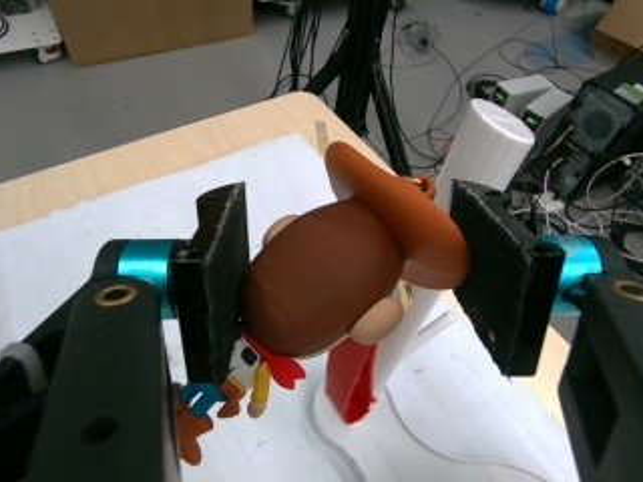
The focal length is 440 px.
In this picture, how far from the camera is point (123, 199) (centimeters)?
41.8 centimeters
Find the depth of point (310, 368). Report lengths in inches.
13.1 inches
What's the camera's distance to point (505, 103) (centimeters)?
151.3 centimeters
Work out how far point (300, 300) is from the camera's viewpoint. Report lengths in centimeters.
8.6 centimeters
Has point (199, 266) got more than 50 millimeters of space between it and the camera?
Yes
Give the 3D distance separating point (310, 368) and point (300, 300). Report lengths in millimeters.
261 millimeters
